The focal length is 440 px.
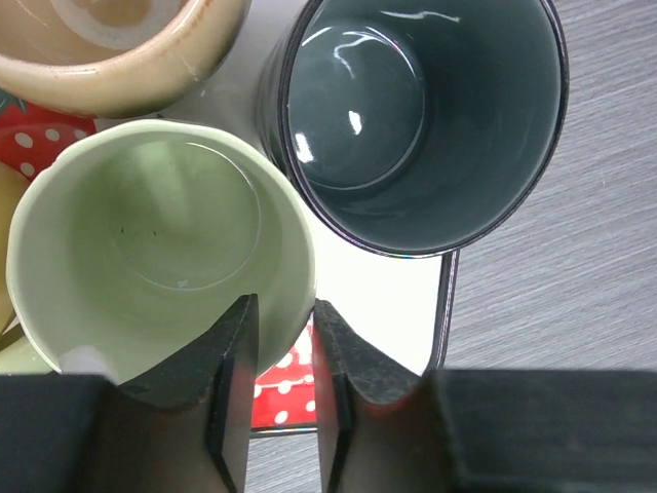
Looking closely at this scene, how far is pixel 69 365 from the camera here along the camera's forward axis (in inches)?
4.99

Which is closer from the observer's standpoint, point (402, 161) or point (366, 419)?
point (366, 419)

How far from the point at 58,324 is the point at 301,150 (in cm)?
12.2

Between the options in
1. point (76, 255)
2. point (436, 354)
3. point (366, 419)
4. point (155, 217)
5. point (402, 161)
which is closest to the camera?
point (366, 419)

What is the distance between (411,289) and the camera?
24.2 cm

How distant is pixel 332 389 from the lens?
6.9 cm

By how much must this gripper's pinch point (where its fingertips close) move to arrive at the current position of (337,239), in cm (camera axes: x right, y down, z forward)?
(2.0, -2.2, 7.8)

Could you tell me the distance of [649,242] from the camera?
0.283 meters

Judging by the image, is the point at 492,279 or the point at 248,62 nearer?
the point at 248,62

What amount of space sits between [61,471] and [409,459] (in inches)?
1.01

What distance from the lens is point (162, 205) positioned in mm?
191

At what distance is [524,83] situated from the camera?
14.9 centimetres

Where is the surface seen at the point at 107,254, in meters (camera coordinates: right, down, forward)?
(-0.089, 0.003, 0.171)

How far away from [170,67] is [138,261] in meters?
0.099

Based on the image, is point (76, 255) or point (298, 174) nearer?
point (298, 174)

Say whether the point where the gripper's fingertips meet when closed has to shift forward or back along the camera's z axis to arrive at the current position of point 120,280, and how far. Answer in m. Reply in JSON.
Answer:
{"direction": "forward", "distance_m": 0.026}

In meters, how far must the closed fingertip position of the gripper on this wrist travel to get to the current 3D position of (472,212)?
0.072

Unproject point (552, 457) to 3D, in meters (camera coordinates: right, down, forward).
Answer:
(0.015, 0.014, 0.031)

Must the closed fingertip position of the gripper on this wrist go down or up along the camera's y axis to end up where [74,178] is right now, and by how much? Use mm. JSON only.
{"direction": "up", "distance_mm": 39}

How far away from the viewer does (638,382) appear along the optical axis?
0.037 meters

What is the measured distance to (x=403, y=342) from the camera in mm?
250

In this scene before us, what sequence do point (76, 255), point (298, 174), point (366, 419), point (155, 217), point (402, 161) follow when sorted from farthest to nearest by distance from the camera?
point (402, 161), point (155, 217), point (76, 255), point (298, 174), point (366, 419)

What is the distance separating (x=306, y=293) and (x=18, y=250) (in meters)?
0.079

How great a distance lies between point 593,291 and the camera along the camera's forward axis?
28.3 centimetres

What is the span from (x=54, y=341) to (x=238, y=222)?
95 millimetres

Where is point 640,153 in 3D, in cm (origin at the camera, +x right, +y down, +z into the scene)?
(17.4, -5.2, 26.3)

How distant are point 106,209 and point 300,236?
95 mm
